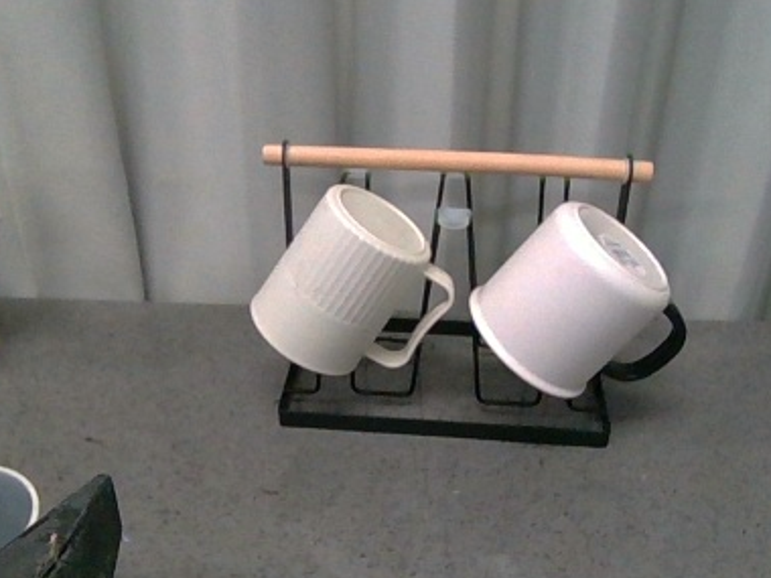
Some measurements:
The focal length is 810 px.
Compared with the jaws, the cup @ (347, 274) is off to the left.
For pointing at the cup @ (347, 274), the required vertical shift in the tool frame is down.
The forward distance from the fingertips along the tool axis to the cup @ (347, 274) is 350 mm.
